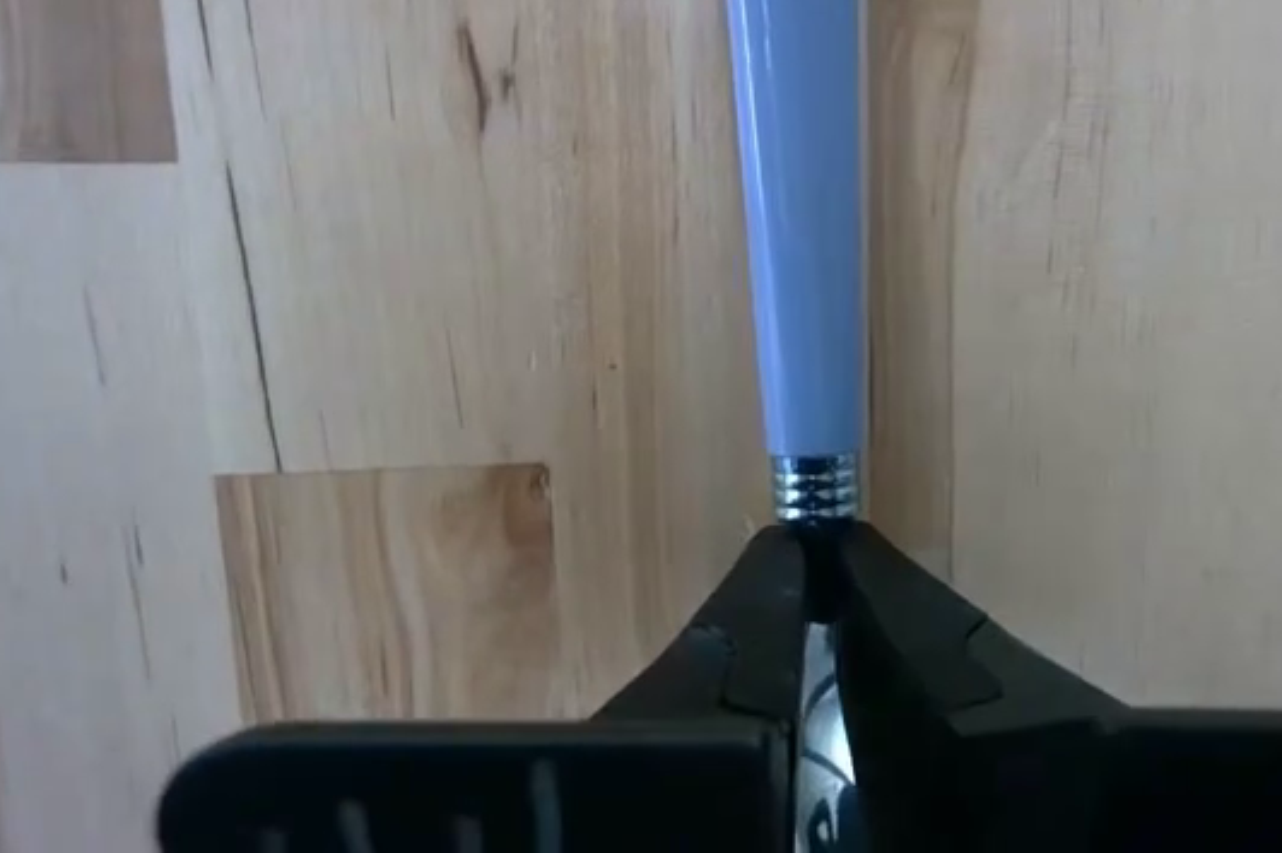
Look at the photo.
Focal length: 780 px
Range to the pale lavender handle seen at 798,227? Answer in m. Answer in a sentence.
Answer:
Measured from the camera, the pale lavender handle seen at 798,227 is 0.095 meters away.
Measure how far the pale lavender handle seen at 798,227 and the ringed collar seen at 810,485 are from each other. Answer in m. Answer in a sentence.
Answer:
The pale lavender handle seen at 798,227 and the ringed collar seen at 810,485 are 0.032 meters apart.
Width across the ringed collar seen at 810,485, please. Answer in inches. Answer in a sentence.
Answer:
The ringed collar seen at 810,485 is roughly 0.4 inches across.
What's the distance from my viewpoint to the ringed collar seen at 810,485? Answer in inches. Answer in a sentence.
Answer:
In this image, the depth of the ringed collar seen at 810,485 is roughly 3.9 inches.
